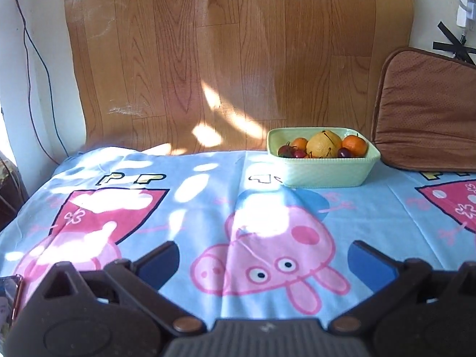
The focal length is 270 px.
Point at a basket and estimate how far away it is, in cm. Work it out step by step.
Location: (329, 173)
Edge pixels: (271, 157), (380, 157)
Apparent size = 380 − 271 = 109 px
Physical size ≈ 16.3 cm
Distance = focal length × physical size / apparent size = 270 × 16.3 / 109 = 40.4 cm
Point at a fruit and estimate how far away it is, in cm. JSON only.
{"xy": [354, 143], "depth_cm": 43.0}
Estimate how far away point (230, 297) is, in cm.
23.6
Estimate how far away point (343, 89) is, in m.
0.541
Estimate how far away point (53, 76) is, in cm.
49.7
